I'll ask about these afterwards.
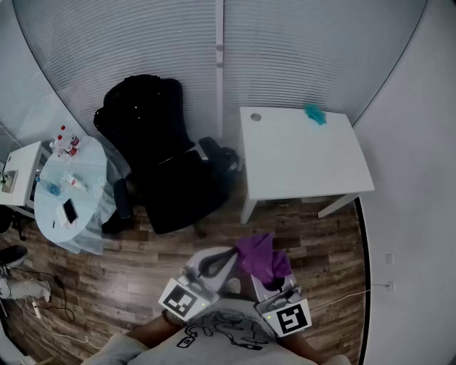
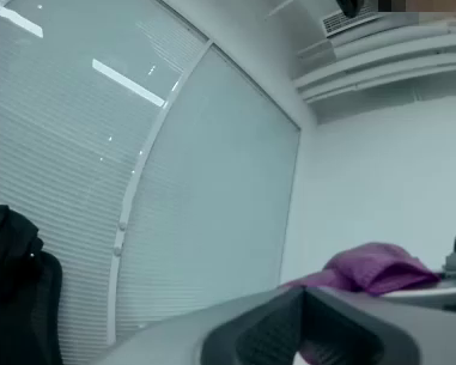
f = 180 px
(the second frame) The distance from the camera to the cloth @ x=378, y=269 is 7.2 centimetres.
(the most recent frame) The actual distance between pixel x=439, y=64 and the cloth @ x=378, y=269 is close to 203.8 centimetres.
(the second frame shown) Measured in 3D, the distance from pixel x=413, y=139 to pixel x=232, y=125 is 148.9 centimetres.
